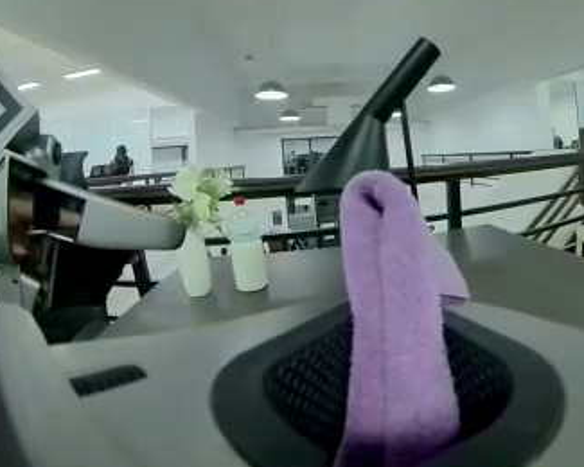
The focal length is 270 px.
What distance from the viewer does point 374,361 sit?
0.08m

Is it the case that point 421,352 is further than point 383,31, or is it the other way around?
point 383,31

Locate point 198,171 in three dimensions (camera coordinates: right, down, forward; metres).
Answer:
(-0.232, -0.141, 0.679)

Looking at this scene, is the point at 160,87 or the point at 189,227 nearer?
the point at 189,227

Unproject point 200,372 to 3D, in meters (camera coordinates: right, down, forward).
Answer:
(-0.159, 0.230, 0.470)

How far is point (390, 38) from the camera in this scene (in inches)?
136.32

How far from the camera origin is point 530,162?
37.15 inches

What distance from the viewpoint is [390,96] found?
0.34m

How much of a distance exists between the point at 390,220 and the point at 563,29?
13.897 feet

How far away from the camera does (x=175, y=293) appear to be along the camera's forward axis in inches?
30.56

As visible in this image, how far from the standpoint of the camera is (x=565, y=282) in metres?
0.42

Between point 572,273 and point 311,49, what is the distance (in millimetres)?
4821

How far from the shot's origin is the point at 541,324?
0.36 metres

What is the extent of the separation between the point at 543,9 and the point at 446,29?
1.61m

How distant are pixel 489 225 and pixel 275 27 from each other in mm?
4050

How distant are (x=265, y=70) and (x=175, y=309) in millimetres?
5114

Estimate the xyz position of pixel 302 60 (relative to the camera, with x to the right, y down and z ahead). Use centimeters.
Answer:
(1.0, -308.5, 434.1)

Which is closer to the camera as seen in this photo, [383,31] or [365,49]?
[383,31]

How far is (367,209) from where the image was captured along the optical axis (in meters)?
0.10

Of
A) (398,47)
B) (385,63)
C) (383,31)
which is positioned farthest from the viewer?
(385,63)

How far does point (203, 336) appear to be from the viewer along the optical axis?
57.8 cm

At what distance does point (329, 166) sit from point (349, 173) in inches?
1.67

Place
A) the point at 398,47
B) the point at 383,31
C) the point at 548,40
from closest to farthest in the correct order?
the point at 548,40 → the point at 383,31 → the point at 398,47
